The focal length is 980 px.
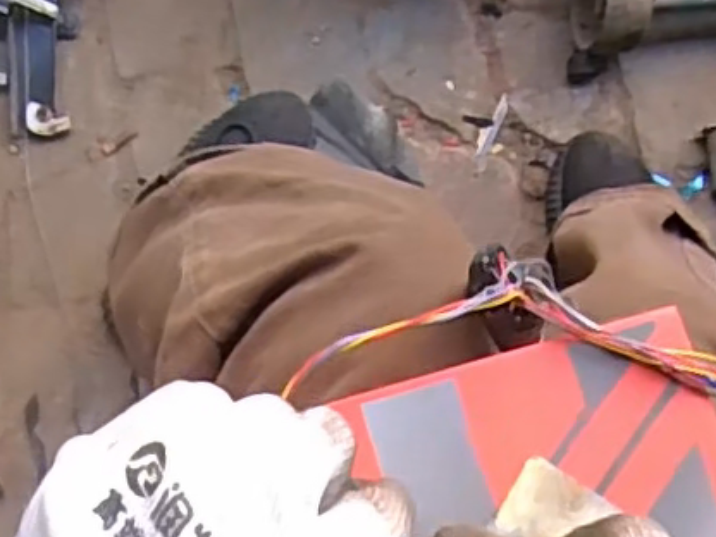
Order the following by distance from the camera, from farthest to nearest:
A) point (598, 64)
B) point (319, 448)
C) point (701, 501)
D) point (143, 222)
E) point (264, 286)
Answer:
point (598, 64) > point (143, 222) > point (264, 286) > point (701, 501) > point (319, 448)

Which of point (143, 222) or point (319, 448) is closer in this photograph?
point (319, 448)

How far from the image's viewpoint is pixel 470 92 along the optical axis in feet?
3.036

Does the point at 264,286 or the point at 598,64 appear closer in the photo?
the point at 264,286

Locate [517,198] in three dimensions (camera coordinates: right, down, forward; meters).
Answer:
(0.143, -0.062, 0.902)

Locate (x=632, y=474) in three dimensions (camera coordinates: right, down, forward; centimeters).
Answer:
(9.4, 7.1, 34.1)

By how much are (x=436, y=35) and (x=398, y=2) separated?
0.157 feet

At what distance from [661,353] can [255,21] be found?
67.4cm

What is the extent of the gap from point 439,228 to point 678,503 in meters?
0.152

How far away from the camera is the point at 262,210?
0.502 metres

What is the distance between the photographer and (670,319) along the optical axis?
353 millimetres

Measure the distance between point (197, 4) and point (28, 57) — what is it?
0.537 ft

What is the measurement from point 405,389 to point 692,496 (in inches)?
4.14

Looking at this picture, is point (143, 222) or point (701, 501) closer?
point (701, 501)

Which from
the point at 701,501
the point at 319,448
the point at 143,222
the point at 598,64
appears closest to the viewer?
the point at 319,448

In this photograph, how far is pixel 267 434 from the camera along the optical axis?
0.267 m

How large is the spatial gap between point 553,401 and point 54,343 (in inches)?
23.65

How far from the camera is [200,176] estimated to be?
0.635m

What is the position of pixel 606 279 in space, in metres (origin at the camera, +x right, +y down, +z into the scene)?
(0.114, 0.006, 0.461)

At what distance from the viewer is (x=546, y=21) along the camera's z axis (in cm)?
95.2

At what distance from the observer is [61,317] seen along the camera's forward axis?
2.780 feet

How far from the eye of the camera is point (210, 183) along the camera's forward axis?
618 millimetres

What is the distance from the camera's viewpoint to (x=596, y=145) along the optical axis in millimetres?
869
